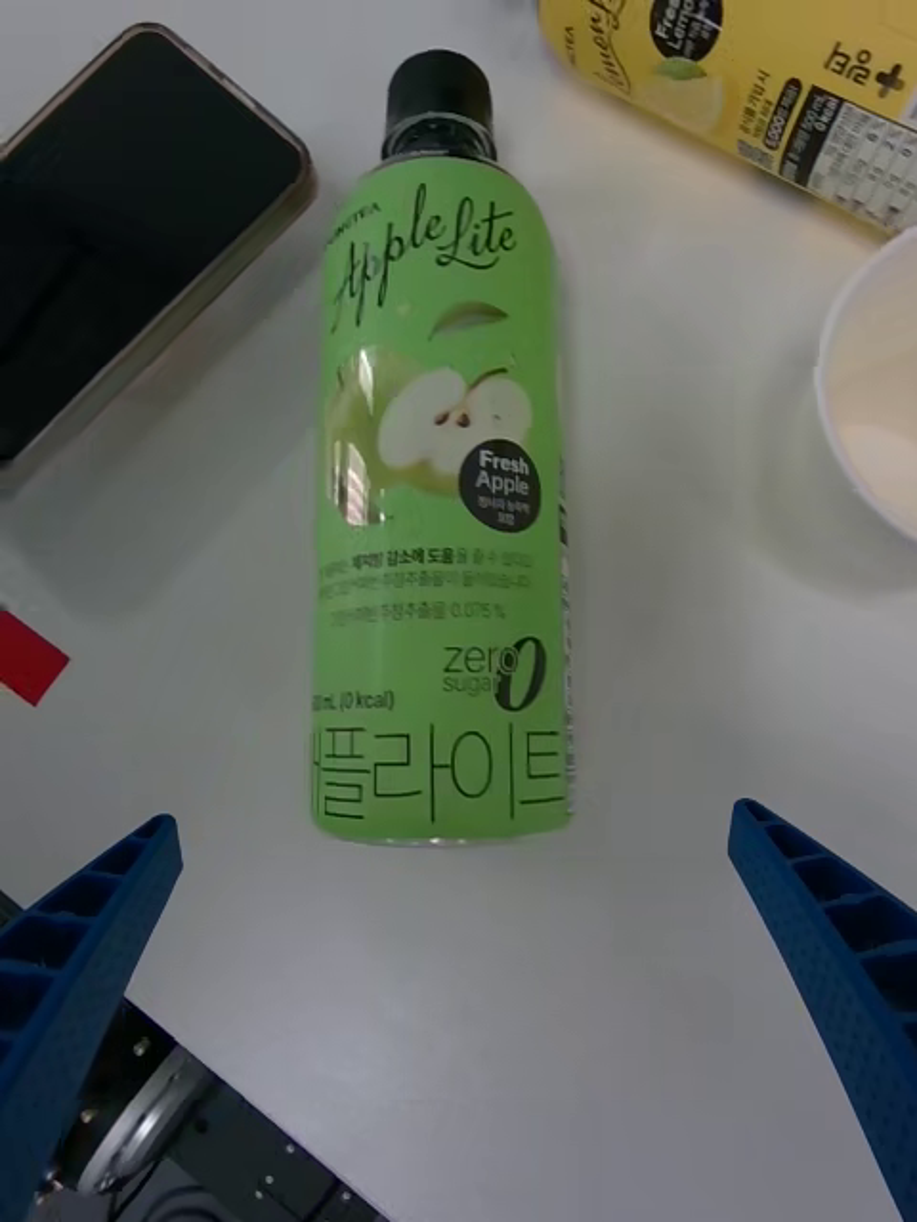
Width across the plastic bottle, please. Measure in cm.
5.8 centimeters
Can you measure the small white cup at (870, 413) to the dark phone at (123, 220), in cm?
22.4 centimeters
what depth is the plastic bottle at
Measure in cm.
16.3 centimeters
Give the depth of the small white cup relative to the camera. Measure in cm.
21.8 centimeters
